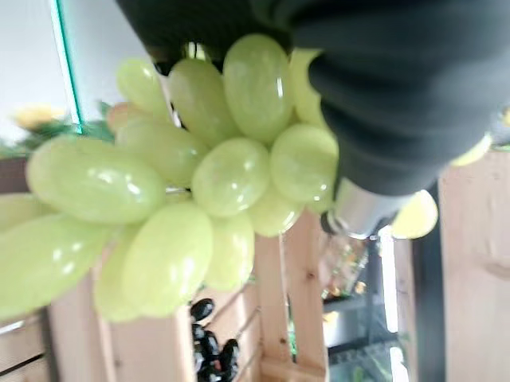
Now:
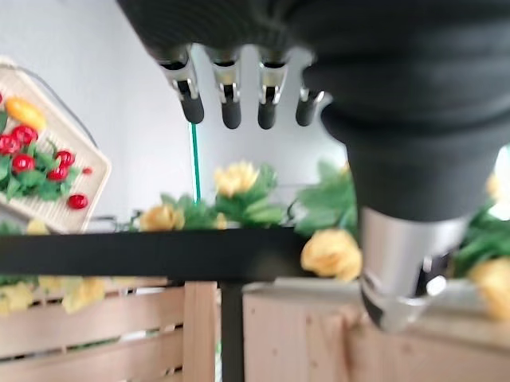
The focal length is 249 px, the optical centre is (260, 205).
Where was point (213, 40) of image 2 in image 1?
on the gripper
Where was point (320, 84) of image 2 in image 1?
on the gripper
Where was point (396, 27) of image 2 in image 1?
on the gripper
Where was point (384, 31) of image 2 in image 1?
on the gripper
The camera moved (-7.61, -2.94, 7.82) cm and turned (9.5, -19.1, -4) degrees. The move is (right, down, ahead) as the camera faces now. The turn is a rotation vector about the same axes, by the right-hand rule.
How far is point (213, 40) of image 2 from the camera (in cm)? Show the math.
Match in image 1: it moves with the camera, so can't triangulate
Estimated depth ≈ 7.5 cm
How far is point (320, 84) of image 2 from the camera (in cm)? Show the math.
Match in image 1: it moves with the camera, so can't triangulate
Estimated depth ≈ 5.8 cm
